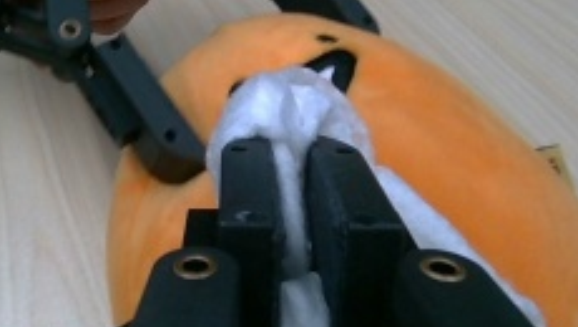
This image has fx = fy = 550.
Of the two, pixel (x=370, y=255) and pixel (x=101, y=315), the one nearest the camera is pixel (x=370, y=255).
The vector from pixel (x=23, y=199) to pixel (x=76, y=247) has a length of three centimetres.
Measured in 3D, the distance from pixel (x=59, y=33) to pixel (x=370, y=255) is ten centimetres.
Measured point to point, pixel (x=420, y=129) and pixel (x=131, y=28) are twenty-three centimetres apart.
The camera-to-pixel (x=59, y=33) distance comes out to thirteen centimetres.
